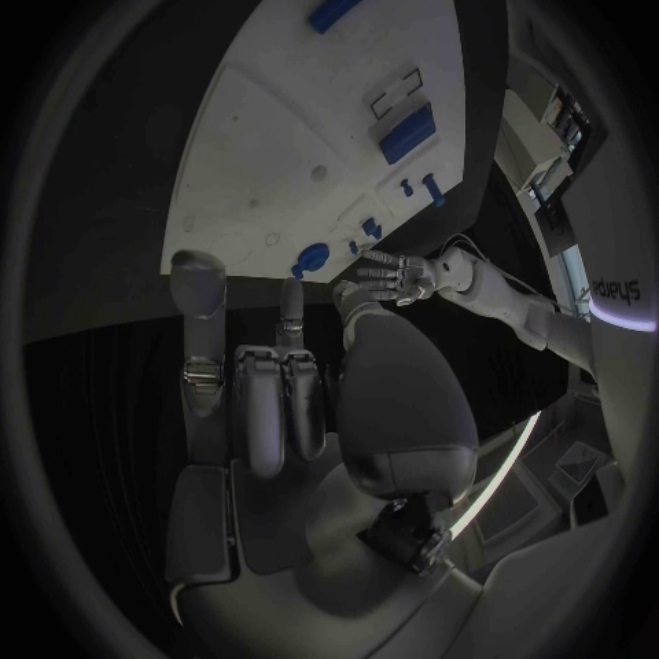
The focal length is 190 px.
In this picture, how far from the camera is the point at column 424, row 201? 29.5 cm
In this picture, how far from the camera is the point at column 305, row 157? 14.7 cm
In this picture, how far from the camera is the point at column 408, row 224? 37.4 cm
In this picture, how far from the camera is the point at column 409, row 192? 22.6 cm
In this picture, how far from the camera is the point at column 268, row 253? 27.4 cm
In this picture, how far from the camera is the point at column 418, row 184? 24.4 cm
